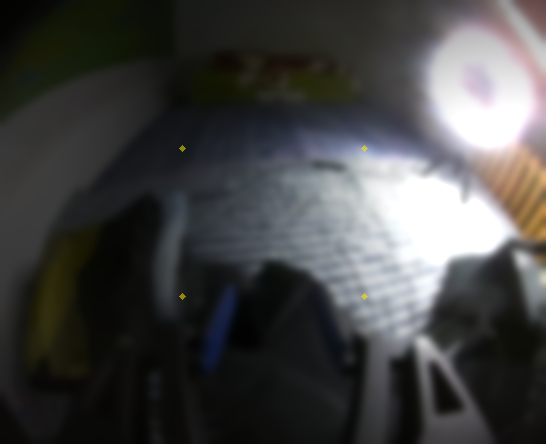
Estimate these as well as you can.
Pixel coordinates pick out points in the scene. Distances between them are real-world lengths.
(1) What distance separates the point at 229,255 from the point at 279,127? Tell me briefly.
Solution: 562 mm
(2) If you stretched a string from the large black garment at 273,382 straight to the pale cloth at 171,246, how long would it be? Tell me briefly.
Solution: Around 205 mm.
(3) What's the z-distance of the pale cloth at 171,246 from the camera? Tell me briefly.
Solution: 246 mm from the camera.
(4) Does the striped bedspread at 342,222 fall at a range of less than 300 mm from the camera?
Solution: no
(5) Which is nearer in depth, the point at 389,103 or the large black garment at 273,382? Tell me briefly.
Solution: It's the large black garment at 273,382.
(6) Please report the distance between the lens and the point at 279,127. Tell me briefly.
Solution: Maybe 695 mm.
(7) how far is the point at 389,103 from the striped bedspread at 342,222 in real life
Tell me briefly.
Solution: Roughly 1186 mm in a straight line.
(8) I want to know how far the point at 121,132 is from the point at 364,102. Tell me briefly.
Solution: 1395 mm
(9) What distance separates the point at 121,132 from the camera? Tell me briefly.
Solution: Looks like 619 mm.
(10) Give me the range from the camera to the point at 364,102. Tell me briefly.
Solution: Roughly 1121 mm.
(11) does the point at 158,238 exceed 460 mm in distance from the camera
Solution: no
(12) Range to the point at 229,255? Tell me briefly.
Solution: Somewhere near 323 mm.
